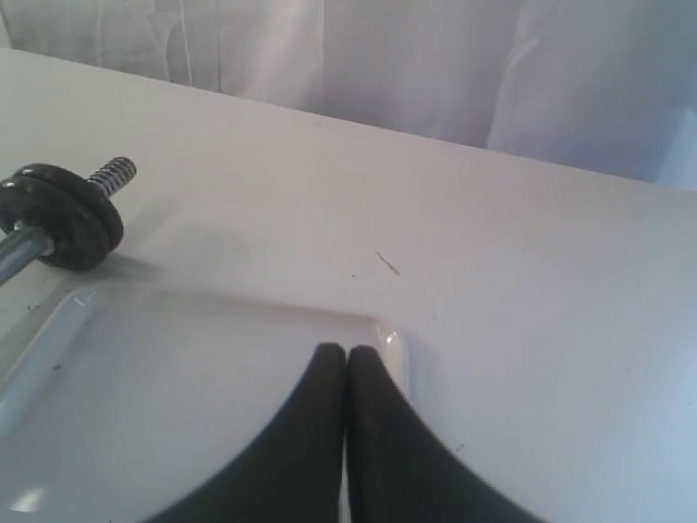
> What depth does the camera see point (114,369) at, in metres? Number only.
0.372
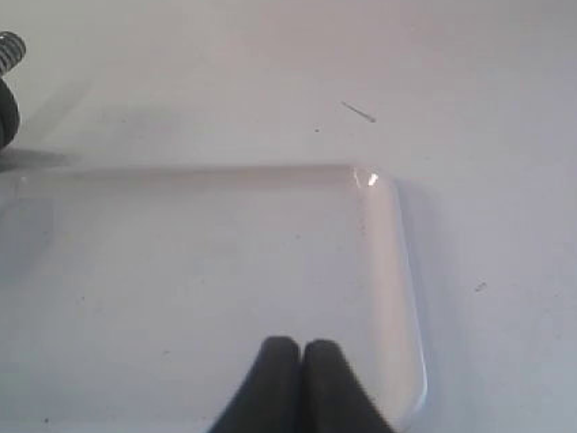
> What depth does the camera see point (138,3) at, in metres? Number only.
0.656
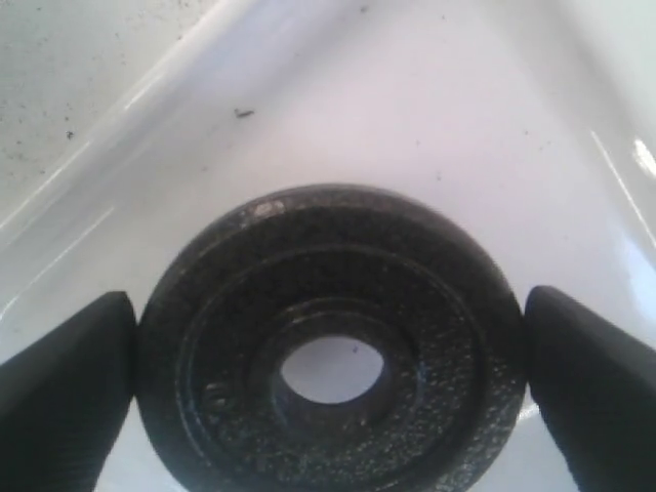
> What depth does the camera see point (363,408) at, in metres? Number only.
0.112
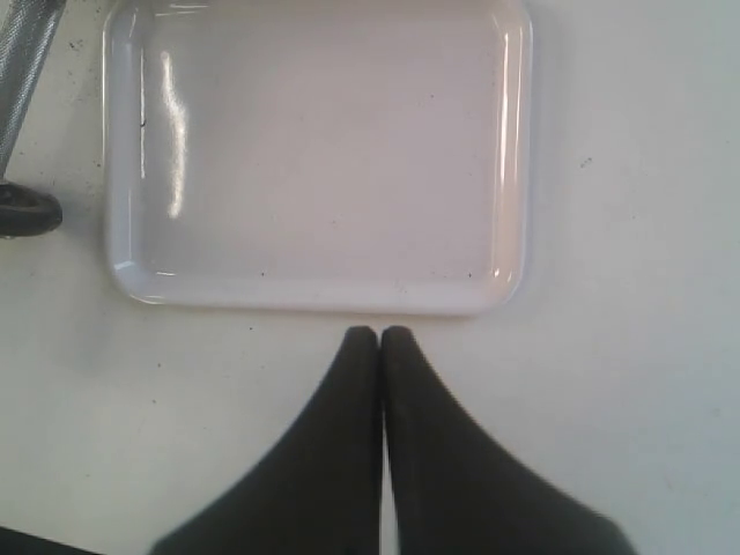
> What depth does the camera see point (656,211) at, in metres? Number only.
0.342
